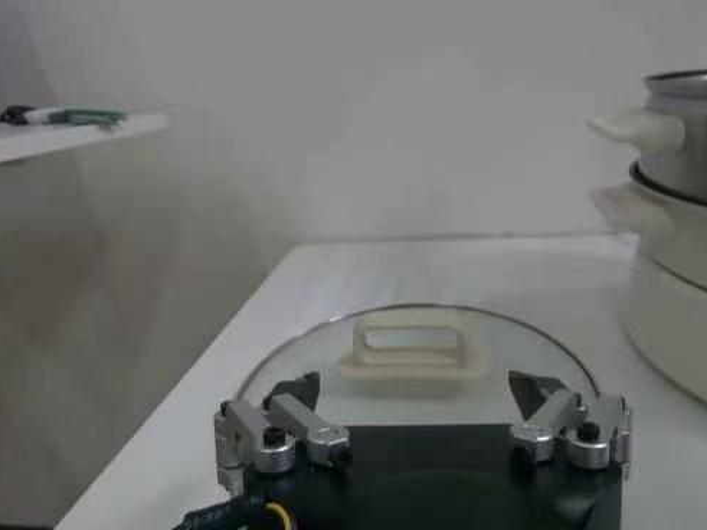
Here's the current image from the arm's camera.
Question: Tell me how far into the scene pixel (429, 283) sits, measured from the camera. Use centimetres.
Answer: 55.8

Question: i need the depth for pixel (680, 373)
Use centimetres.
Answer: 32.1

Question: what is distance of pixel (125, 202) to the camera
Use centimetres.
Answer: 75.9

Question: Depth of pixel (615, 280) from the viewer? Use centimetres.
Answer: 51.2

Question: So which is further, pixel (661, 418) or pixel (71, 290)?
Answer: pixel (71, 290)

